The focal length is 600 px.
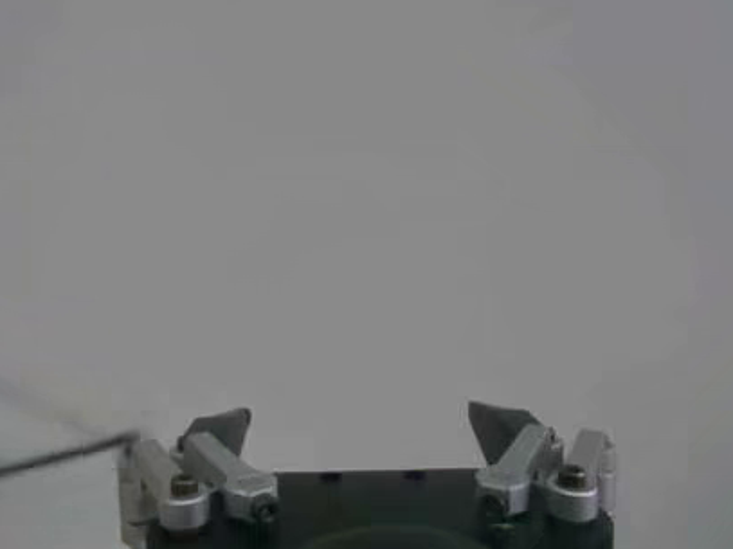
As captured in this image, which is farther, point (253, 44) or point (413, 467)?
point (413, 467)

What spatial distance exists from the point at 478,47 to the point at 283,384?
10.86 inches

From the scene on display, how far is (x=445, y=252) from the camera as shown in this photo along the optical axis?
40.8 centimetres

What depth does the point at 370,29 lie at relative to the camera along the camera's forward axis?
38.3 centimetres

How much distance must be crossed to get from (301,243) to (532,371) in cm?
18.5

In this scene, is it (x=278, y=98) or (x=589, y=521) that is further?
(x=278, y=98)

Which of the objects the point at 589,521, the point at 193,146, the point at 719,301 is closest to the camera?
the point at 589,521

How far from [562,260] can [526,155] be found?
0.072 meters

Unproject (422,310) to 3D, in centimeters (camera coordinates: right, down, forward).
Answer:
(3.9, 2.6, 42.1)

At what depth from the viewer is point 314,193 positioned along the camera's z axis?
418 millimetres

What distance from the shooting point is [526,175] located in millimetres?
385

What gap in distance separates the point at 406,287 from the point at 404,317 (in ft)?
0.075

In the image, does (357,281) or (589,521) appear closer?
(589,521)

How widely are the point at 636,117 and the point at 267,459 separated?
361 mm

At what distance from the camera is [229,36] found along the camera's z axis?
0.402 metres

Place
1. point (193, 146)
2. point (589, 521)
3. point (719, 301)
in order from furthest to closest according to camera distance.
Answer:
point (193, 146) > point (719, 301) > point (589, 521)

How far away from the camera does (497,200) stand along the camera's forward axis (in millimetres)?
393

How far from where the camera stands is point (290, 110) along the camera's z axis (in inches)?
16.00

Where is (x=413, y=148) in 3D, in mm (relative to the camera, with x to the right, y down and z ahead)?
(31, -83, 396)

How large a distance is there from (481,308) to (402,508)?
0.893ft

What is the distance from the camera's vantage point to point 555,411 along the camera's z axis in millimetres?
417

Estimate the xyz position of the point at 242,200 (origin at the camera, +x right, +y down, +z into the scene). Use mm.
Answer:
(-90, -53, 430)

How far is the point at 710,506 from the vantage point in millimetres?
408
